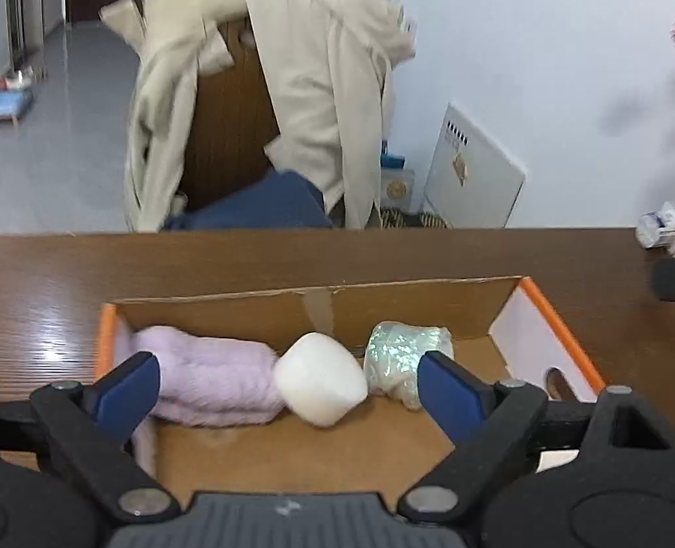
- farther object (pixel x=420, y=153 | pixel x=589, y=63): Pixel x=420, y=153.
- farther object (pixel x=510, y=64 | pixel x=204, y=138): Pixel x=510, y=64.
- farther object (pixel x=146, y=492 | pixel x=105, y=49): Pixel x=105, y=49.
